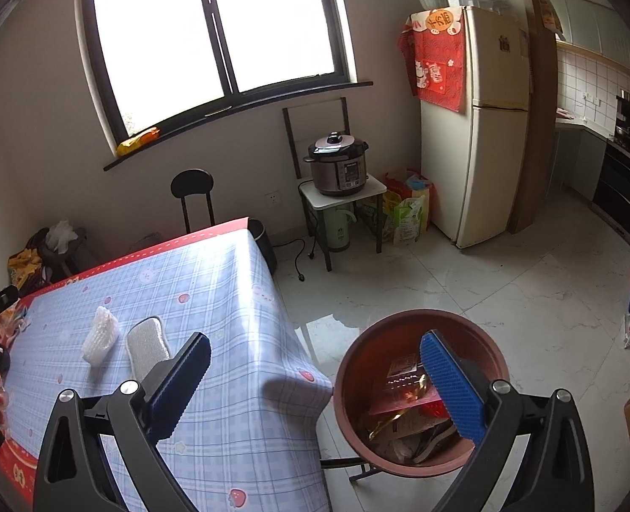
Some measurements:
<question>Can you see whether the spot at pixel column 495, row 270 or the spot at pixel column 170, row 266 is farther from the camera?</question>
<answer>The spot at pixel column 495, row 270</answer>
<question>Estimate how far from the lens the spot at pixel column 171, row 75 is. I need it in m.</question>
<answer>About 1.007m</answer>
<question>Of the spot at pixel column 401, row 400 and the spot at pixel column 527, row 234, is the latter farther from the camera? True or false?</question>
<answer>True</answer>
<question>How far from the camera would you say the spot at pixel column 316, row 353 is? I need it in m.</question>
<answer>About 1.102m</answer>
